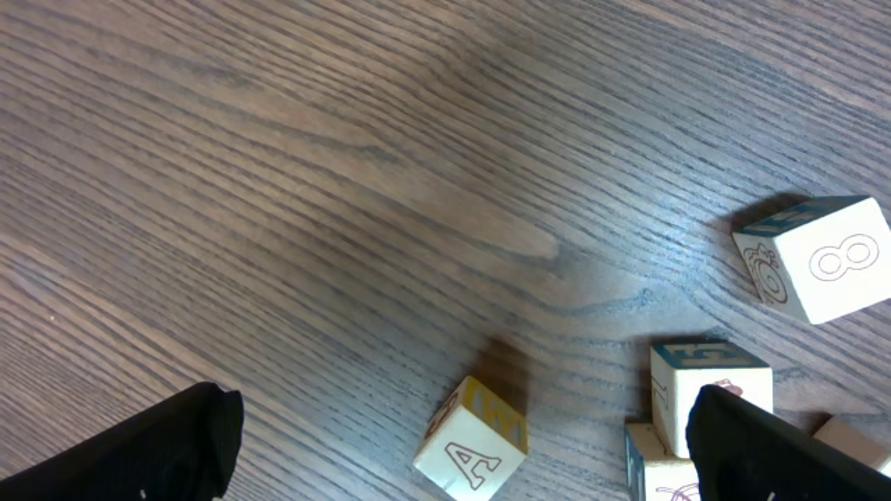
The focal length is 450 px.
The gripper-frame vertical offset from the gripper line to the cube located at [815, 251] comes out to 12 millimetres up.
In the pointing direction, the distance still to close between the jaws and the cube located at [815, 251] is 53 millimetres.
To be in line with the cube located at [815, 251], the fingertips should slide 113 millimetres to the right.
